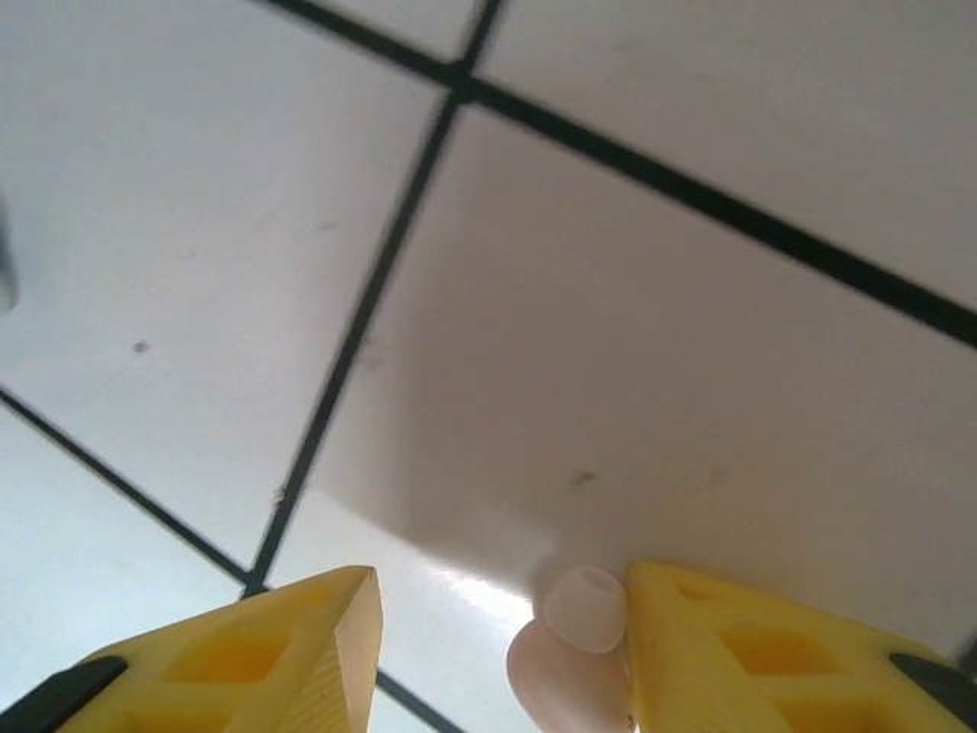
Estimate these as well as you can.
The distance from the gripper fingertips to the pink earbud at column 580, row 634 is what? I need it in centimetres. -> ~1.3 centimetres
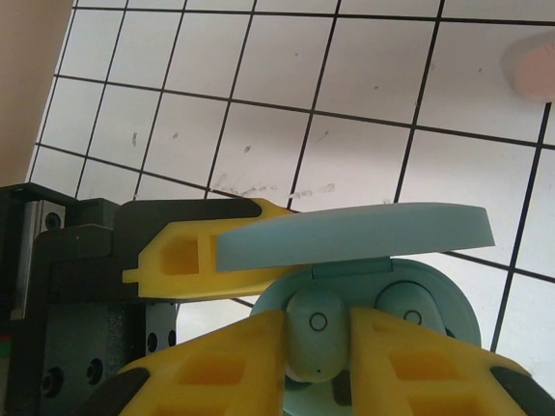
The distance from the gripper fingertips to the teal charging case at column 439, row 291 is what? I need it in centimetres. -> ~3.2 centimetres
